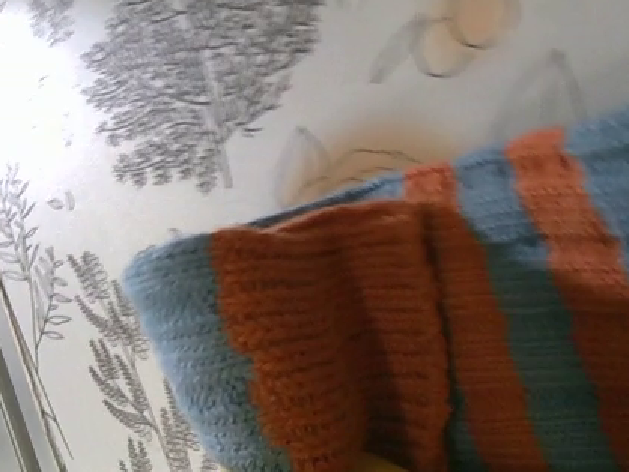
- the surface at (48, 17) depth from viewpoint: 14.6 centimeters.
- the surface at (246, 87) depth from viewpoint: 12.0 centimeters.
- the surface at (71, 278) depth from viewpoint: 15.1 centimeters.
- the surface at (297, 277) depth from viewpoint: 8.1 centimeters.
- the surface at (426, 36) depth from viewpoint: 10.1 centimeters.
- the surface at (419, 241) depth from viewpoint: 8.8 centimeters.
